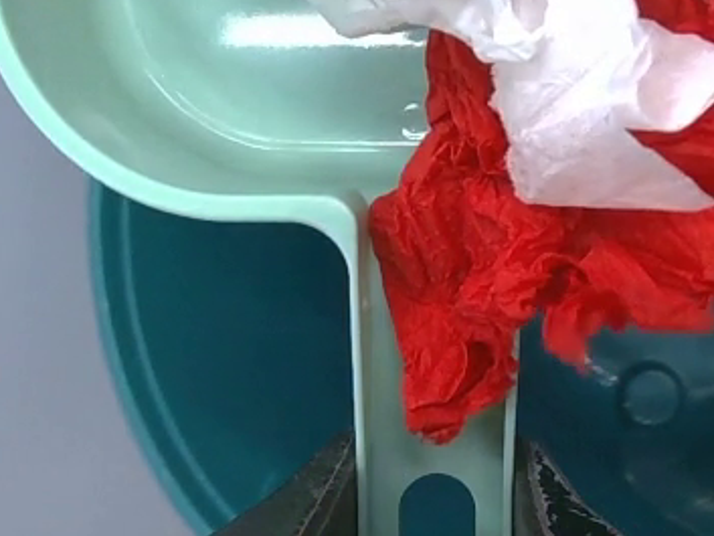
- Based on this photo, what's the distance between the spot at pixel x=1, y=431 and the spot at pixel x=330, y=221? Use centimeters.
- about 24.0 cm
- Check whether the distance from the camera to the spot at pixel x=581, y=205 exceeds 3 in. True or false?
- true
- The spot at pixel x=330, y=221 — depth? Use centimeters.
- about 11.6 cm
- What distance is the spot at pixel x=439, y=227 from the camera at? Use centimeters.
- about 11.0 cm
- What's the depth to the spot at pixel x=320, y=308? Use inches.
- about 12.3 in
